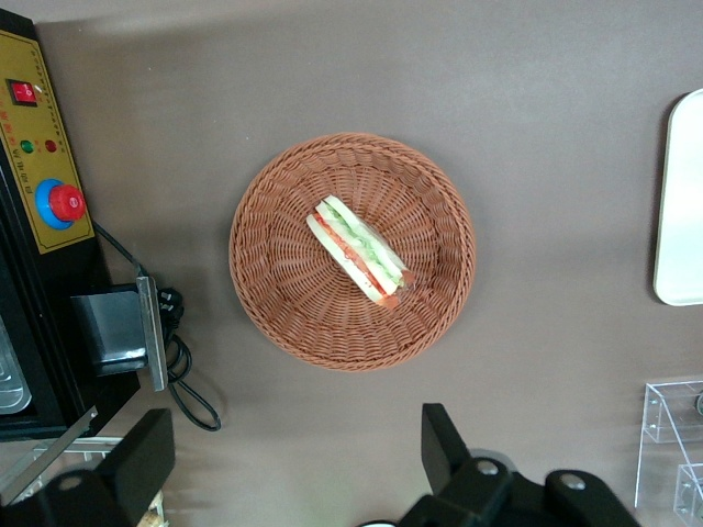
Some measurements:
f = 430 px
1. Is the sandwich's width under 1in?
No
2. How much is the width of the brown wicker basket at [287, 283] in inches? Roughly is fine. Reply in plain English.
Just about 11in.
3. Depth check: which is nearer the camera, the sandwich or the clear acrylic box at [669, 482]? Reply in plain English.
Should be the sandwich.
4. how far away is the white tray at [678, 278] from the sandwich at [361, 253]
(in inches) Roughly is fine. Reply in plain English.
17in
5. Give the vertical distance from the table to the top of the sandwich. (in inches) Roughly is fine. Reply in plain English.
Its top is 5in up.
